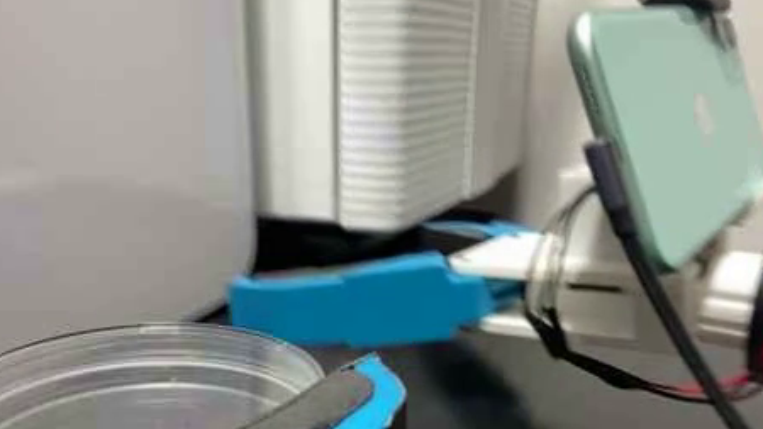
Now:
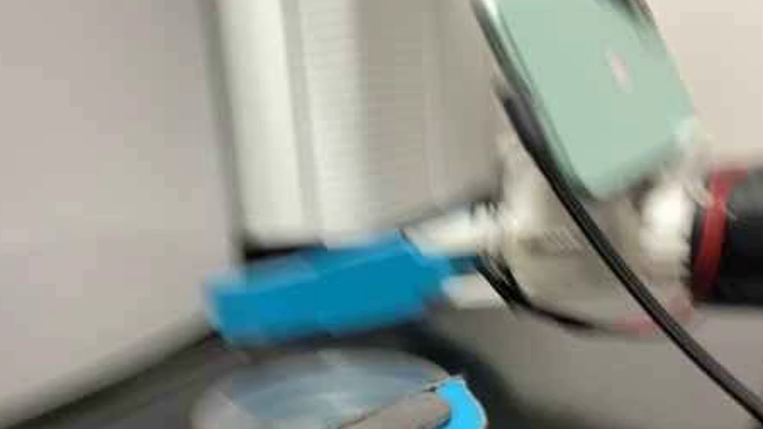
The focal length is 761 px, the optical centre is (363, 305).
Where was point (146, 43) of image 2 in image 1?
[176, 5]
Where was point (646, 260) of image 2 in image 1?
[703, 321]
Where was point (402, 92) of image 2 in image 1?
[444, 76]
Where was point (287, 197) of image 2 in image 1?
[311, 181]
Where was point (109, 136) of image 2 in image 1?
[128, 108]
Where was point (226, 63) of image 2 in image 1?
[259, 29]
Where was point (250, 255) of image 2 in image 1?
[265, 236]
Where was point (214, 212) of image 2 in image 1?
[233, 192]
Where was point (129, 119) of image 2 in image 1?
[152, 90]
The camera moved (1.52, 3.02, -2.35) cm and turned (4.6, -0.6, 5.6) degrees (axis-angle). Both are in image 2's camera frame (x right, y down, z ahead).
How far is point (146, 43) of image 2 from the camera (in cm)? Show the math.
Match in image 1: (176, 5)
Lens distortion: small
With the camera's turn undone = (176, 5) rotated by (-4.6, 0.6, -5.6) degrees = (165, 93)
Shift in y = 93 - 43 = 50 px
Pixels from centre = 93 - 305 = -212 px
Depth = (focal length * move down - pixels from centre * move ahead) / shift = (761 * 3.02 - (-212) * (-2.35)) / 50 = (2298.22 - 498.2) / 50 = 1800.02 / 50 = 36.0 cm
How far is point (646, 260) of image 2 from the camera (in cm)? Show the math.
Match in image 1: (703, 321)
Lens distortion: small
With the camera's turn undone = (703, 321) rotated by (-4.6, 0.6, -5.6) degrees = (717, 348)
Shift in y = 348 - 260 = 88 px
Pixels from centre = 348 - 305 = 43 px
Depth = (focal length * move down - pixels from centre * move ahead) / shift = (761 * 3.02 - 43 * (-2.35)) / 88 = (2298.22 - (-101.05)) / 88 = 2399.27 / 88 = 27.3 cm
